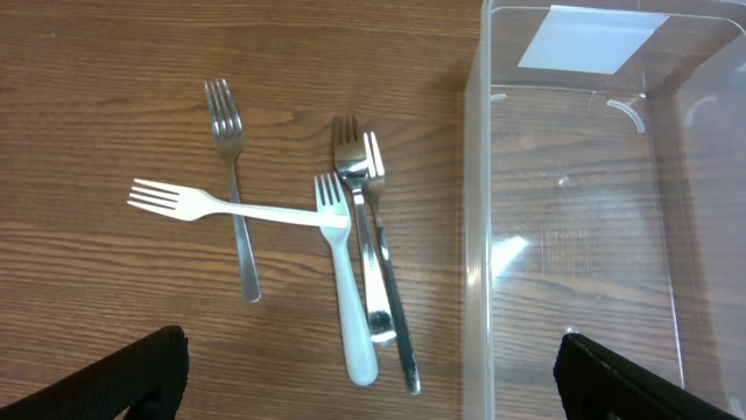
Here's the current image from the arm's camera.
Along where the gripper points, the separation between its tips and the container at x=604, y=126 is 255 mm.
Ignoring sideways offset, the metal fork at x=351, y=159 is ahead of the fingertips along the gripper's pointing direction by 224 mm.
Along the gripper's pointing direction, the white plastic fork at x=184, y=203 lies ahead of the fingertips by 206 mm.
The horizontal offset in the image from the tool tip to the container is 200 mm right.
The side of the gripper that the metal fork at x=351, y=159 is on is the left.
